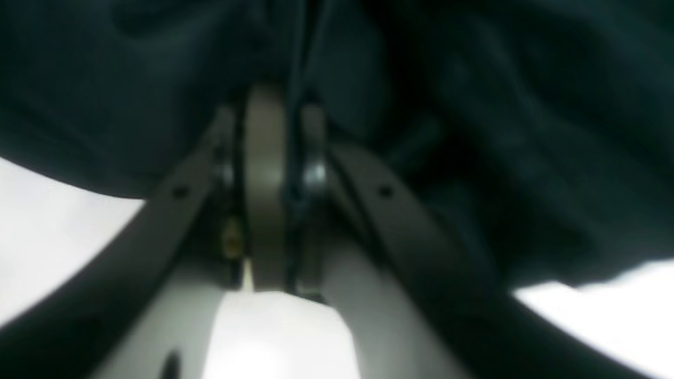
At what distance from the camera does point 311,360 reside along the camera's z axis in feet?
0.583

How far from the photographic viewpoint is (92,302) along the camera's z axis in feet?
0.190

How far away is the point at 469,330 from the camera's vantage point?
2.31 inches

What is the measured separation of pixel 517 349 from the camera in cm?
5.6

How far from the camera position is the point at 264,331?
17.6 cm

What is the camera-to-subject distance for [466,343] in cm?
5.7

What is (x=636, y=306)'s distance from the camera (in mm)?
189

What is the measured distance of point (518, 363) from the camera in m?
0.055

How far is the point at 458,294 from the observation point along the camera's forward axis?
0.064 metres
